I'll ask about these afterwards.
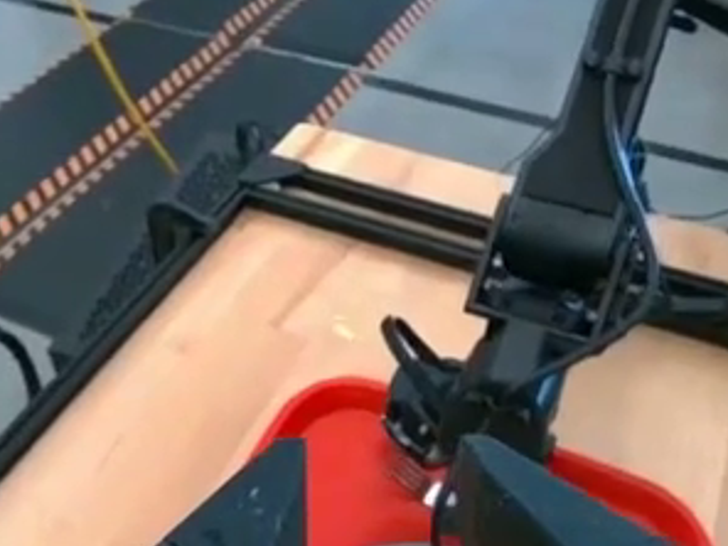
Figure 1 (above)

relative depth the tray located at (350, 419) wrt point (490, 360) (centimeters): 24.6
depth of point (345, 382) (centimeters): 68.9
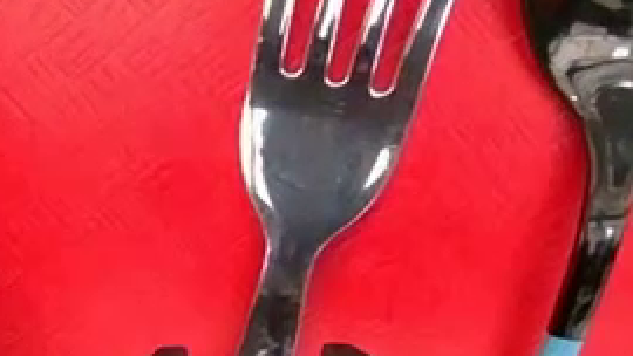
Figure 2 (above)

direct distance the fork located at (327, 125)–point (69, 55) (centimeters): 3.9
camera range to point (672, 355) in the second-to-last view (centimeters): 75.9
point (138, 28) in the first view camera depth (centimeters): 304.0
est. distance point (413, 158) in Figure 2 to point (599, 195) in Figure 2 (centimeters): 2.5
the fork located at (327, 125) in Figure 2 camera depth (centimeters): 10.5
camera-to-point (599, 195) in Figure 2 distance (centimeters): 11.1
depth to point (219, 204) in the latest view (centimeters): 11.3
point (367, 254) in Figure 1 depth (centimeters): 85.0
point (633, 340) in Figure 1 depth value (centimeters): 77.1
